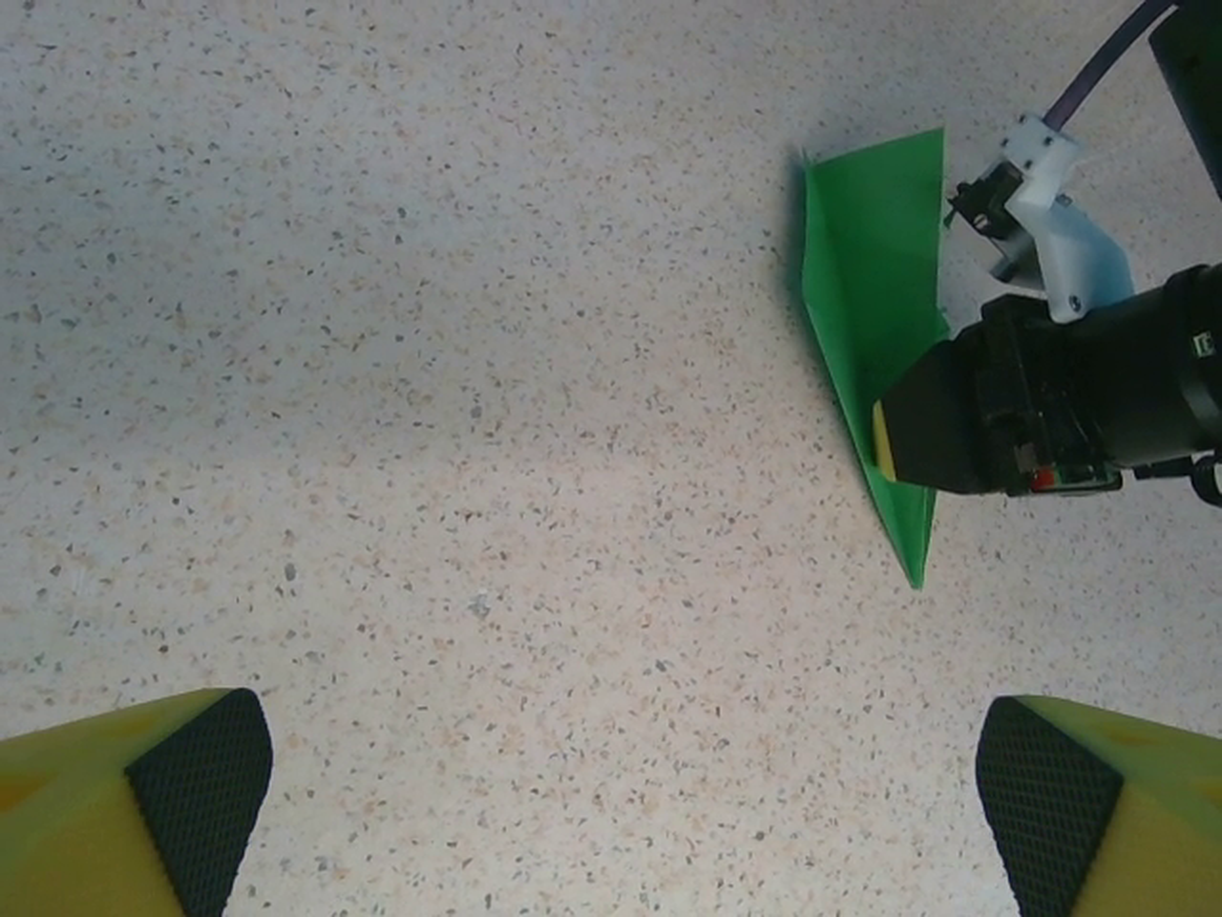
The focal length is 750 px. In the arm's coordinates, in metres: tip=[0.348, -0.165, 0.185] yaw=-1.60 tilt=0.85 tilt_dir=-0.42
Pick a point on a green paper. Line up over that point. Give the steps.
Green paper: pixel (871, 199)
Where the gripper would land: (413, 700)
Gap right in the image ≈ 0.182 m
Gap up in the image ≈ 0.219 m
Image right, in the arm's axes = (cos(yaw), sin(yaw)) = (cos(-1.60), sin(-1.60)) = (-0.029, -1.000)
Image up, in the arm's axes = (-sin(yaw), cos(yaw)) = (1.000, -0.029)
Move = gap right · image right + gap up · image up = 0.182 · (-0.029, -1.000) + 0.219 · (1.000, -0.029) = (0.214, -0.188) m
Goal = tip + move = (0.348, -0.165) + (0.214, -0.188) = (0.562, -0.353) m
Length of the move = √(0.214² + (-0.188)²) = 0.285 m
Lined up to begin with (within 0.02 m)? 0.285 ≥ 0.02, so no
